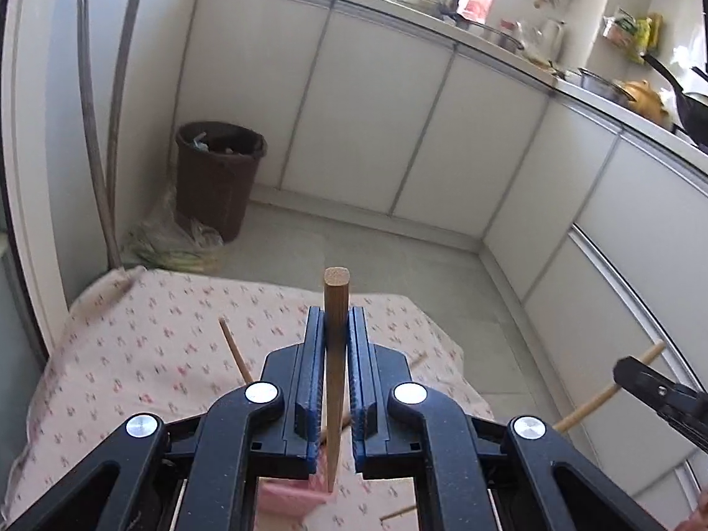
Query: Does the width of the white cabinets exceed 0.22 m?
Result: Yes.
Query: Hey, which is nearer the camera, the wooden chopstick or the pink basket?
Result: The wooden chopstick.
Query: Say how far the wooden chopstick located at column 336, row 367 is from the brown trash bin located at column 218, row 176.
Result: 0.914 m.
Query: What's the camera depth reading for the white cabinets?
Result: 1.190 m.
